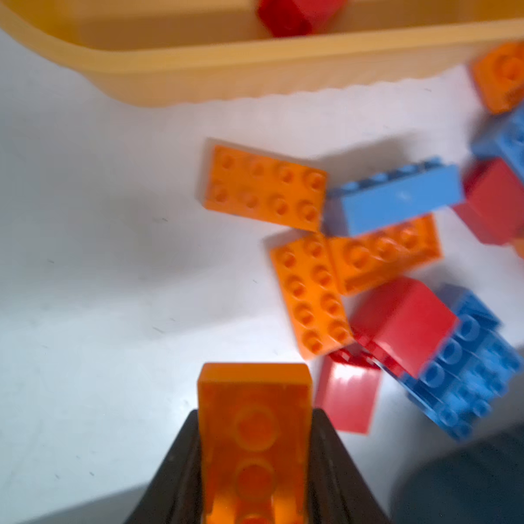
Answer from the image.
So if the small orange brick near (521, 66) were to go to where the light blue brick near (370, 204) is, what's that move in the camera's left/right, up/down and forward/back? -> left: 9.8cm, down: 8.0cm, back: 2.5cm
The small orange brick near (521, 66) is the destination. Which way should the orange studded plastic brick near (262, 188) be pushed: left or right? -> right
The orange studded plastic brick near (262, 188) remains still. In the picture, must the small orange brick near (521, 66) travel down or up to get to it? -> down
